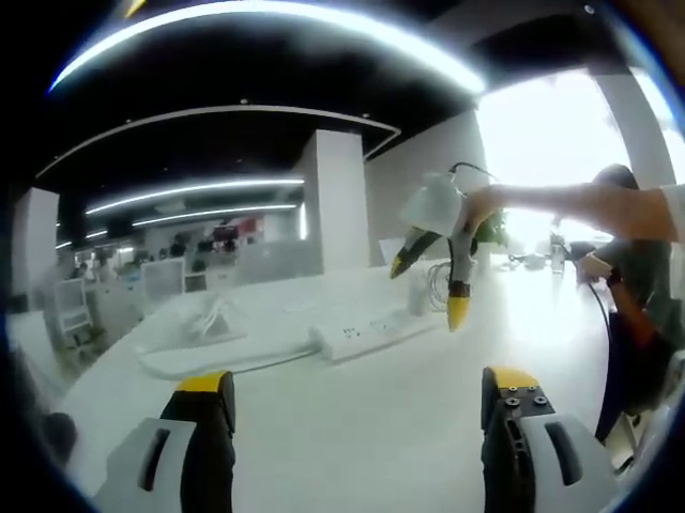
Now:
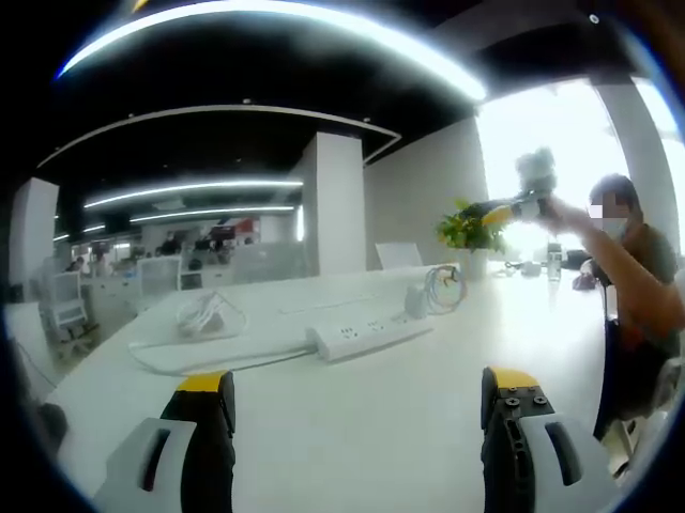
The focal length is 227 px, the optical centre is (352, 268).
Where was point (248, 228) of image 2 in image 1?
[251, 227]
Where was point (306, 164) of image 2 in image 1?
[306, 162]
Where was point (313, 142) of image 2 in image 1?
[312, 140]
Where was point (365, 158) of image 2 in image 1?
[365, 154]
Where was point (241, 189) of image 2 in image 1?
[242, 189]
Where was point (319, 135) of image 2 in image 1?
[318, 132]
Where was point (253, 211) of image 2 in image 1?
[255, 210]
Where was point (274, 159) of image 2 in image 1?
[274, 158]
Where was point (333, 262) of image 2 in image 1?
[336, 259]
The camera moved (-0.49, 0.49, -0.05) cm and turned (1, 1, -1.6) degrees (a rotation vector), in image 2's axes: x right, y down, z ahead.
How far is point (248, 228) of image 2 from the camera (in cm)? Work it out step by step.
Match in image 1: (251, 227)
Lens distortion: too large to triangulate
Estimated depth ≈ 422.6 cm
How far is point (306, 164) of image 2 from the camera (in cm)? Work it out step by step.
Match in image 1: (306, 162)
Lens distortion: too large to triangulate
Estimated depth ≈ 303.1 cm
